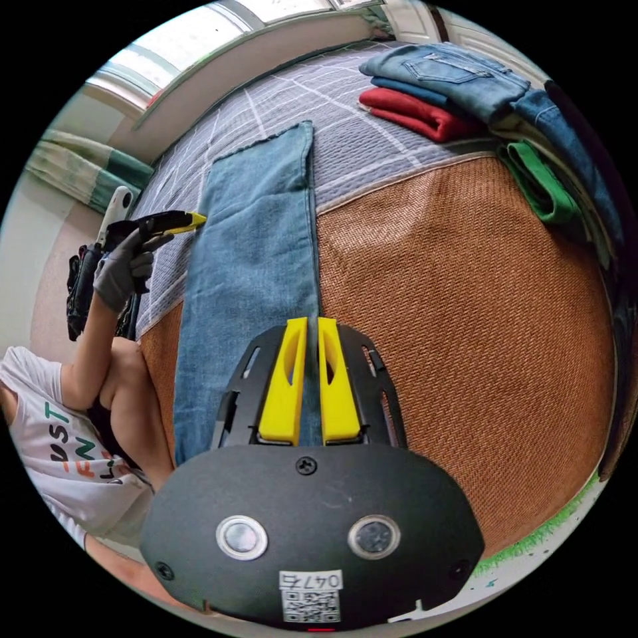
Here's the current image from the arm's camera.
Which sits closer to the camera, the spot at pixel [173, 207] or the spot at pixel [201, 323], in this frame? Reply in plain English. The spot at pixel [201, 323] sits closer.
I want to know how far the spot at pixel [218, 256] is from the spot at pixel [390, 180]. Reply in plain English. Somewhere around 24.9 cm.
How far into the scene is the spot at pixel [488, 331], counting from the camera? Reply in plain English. Depth: 12.7 cm.
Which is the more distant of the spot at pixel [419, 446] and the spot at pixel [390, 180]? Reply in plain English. The farther one is the spot at pixel [390, 180].
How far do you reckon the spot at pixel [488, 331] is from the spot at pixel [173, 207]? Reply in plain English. About 68.1 cm apart.
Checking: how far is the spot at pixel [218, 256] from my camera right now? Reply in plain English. Looks like 23.8 cm.
